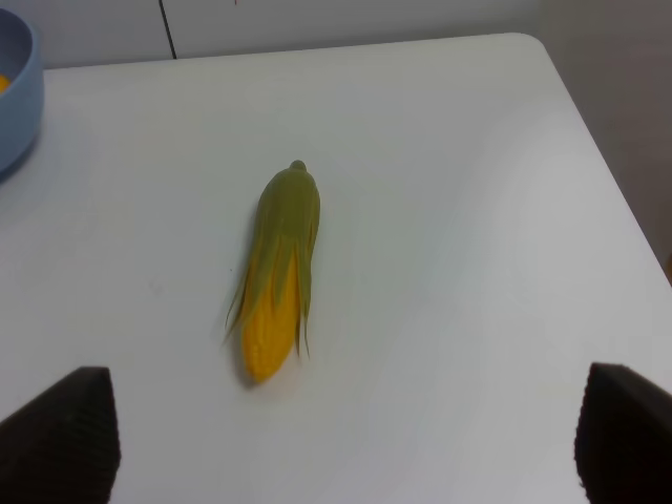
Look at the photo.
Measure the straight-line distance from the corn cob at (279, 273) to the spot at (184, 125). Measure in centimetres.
24.4 centimetres
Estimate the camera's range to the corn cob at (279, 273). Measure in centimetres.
44.5 centimetres
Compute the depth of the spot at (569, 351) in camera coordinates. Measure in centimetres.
44.9 centimetres
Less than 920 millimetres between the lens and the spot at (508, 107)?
Yes
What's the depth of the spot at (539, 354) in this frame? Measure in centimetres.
44.7 centimetres
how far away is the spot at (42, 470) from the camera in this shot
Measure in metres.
0.090 metres
